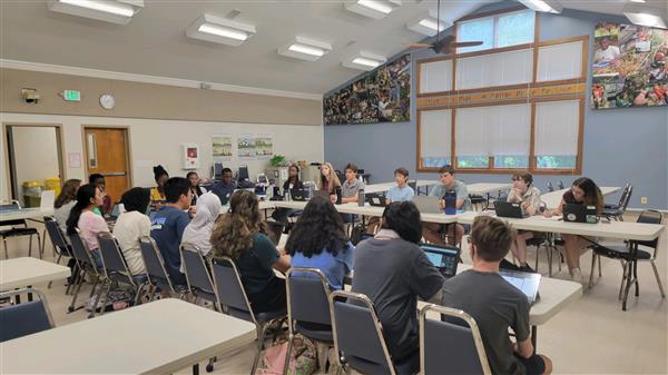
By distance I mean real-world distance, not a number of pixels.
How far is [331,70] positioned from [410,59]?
2.11 metres

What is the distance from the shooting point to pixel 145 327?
5.35 feet

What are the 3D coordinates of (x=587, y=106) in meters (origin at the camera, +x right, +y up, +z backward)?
(5.31, 1.71, -9.07)

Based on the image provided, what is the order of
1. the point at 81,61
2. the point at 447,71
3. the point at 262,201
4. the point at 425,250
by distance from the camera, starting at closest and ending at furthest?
the point at 425,250, the point at 262,201, the point at 81,61, the point at 447,71

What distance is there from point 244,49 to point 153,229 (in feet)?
21.1

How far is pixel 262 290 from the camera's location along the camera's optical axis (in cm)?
280

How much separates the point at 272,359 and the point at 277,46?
7.78 meters

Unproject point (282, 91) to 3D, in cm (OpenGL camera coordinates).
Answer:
(-145, 268, -1208)

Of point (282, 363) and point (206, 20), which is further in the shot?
point (206, 20)

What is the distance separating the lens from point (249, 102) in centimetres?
1130

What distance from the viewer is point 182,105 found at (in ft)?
32.4

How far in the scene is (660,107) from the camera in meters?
8.27

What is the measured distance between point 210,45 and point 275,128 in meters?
3.67

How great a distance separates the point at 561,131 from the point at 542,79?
1.24 metres

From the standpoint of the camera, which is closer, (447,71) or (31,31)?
(31,31)

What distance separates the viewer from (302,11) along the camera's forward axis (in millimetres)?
8086

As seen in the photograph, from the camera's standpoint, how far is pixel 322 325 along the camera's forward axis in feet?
8.07

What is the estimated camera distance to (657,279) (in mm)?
4211

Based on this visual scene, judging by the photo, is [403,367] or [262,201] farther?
[262,201]

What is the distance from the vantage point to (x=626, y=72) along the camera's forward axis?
8.51 meters

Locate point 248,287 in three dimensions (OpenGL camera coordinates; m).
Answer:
(-0.55, -0.64, -2.77)

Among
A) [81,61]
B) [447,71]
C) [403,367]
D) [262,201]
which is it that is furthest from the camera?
[447,71]

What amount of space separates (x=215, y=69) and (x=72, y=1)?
3732 millimetres
